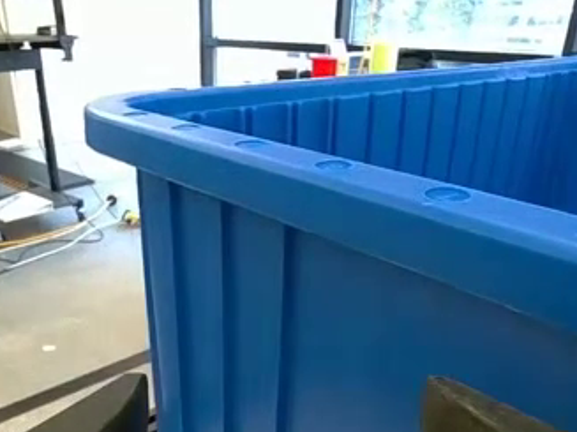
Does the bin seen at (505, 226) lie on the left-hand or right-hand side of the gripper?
My answer: right.
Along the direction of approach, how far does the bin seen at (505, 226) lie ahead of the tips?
Around 0.7 centimeters to go.
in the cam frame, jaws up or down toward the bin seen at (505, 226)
Up from the camera's view.
